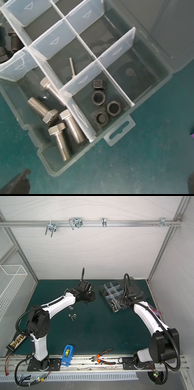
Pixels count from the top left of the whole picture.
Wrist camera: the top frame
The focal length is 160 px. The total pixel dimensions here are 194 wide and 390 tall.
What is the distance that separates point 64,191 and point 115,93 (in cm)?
15.9

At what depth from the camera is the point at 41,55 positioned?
0.848ft

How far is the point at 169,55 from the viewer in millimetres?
255

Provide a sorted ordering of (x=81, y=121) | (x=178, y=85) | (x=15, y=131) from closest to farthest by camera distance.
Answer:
(x=81, y=121) → (x=178, y=85) → (x=15, y=131)

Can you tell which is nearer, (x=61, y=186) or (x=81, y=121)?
(x=81, y=121)

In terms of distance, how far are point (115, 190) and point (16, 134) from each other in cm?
17.6

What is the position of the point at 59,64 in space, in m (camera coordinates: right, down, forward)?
(-0.061, -0.052, 0.278)

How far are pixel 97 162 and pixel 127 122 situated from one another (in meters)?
0.084

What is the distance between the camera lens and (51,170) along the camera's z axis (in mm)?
211

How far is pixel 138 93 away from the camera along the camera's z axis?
253 millimetres

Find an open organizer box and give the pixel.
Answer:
(29, 5)

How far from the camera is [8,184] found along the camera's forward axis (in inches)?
3.27

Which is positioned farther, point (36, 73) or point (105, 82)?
point (36, 73)

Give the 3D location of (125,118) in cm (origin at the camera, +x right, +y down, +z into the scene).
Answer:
(3.8, 2.5, 21.3)

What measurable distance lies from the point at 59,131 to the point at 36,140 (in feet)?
0.111

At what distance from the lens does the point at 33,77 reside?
281 mm

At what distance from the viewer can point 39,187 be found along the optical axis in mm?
260

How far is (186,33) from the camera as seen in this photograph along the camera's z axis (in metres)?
0.256
